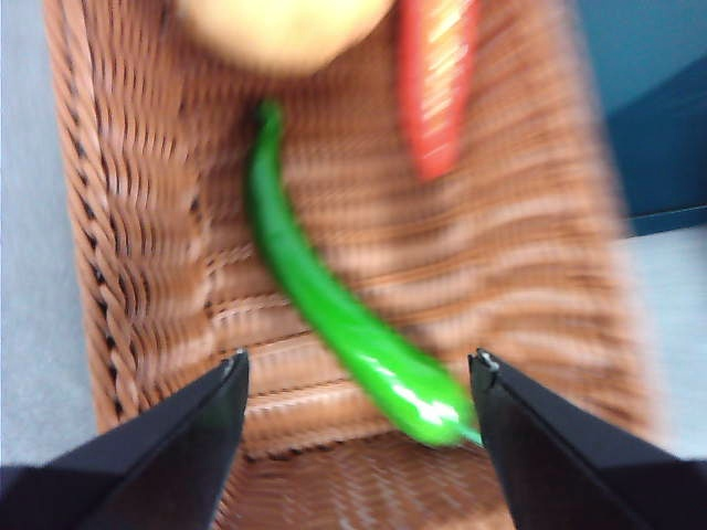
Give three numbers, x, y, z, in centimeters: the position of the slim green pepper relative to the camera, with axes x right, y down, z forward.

(-1.0, 1.8, 19.8)

